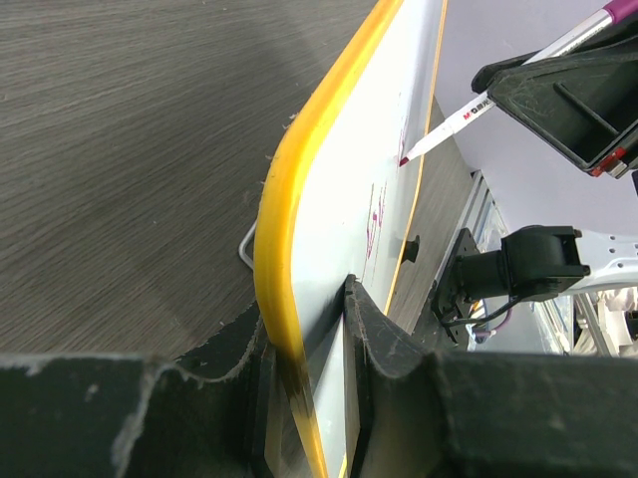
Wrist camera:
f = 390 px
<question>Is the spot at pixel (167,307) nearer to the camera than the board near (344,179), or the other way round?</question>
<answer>the board near (344,179)</answer>
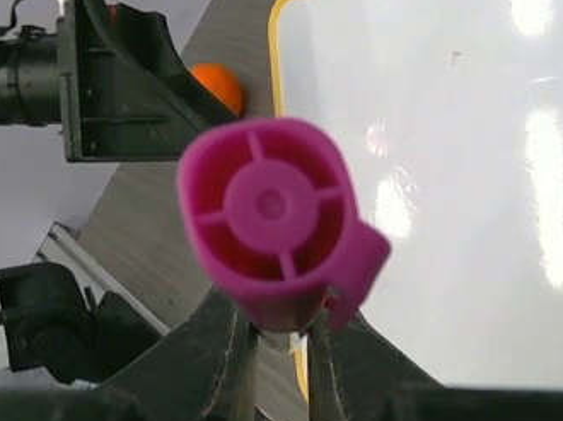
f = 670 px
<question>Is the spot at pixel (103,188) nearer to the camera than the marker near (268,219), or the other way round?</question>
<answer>the marker near (268,219)</answer>
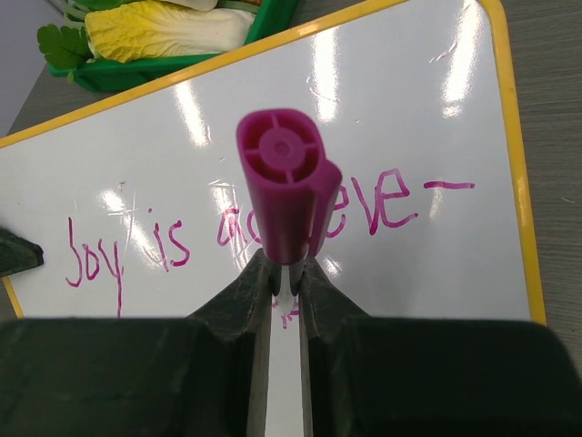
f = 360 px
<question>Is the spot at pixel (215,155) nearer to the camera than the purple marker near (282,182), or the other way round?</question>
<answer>the purple marker near (282,182)</answer>
